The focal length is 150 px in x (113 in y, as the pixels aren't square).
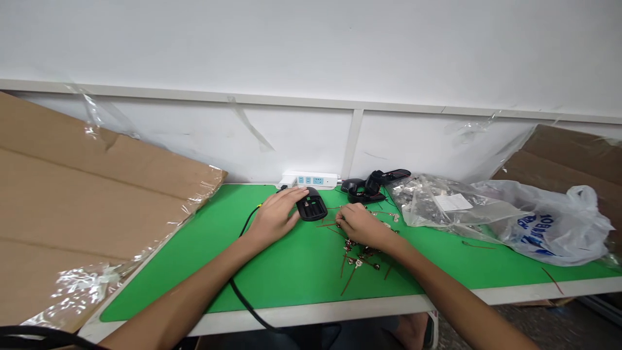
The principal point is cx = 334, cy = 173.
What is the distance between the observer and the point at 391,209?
45.2 centimetres

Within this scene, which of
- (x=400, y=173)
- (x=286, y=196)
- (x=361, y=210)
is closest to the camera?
(x=286, y=196)

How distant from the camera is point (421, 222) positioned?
391 mm

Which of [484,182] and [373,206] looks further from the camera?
[484,182]

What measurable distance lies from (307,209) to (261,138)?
0.29 m

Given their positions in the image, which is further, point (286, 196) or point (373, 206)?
point (373, 206)

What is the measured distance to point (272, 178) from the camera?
0.55 meters

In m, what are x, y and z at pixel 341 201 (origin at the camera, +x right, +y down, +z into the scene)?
(0.021, 0.114, 0.477)

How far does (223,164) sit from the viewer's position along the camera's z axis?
0.48 m

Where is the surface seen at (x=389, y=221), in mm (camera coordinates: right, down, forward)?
(146, 171, 415)

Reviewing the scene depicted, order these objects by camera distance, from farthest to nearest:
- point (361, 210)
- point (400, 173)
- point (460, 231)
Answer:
point (400, 173) > point (460, 231) > point (361, 210)

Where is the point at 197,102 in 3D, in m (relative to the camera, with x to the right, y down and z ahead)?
(-0.310, -0.212, 0.345)

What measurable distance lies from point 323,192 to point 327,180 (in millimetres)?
53

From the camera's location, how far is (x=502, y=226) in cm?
41.2

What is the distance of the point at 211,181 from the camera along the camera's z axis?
1.309 ft

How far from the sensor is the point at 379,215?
427 millimetres

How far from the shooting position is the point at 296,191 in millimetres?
336

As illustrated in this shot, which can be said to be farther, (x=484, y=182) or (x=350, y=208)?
(x=484, y=182)

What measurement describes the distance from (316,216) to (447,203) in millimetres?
378

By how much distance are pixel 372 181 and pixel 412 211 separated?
0.16m

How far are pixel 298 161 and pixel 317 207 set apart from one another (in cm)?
25.0

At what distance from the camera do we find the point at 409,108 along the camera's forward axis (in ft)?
1.28

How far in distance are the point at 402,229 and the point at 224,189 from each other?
0.54 meters
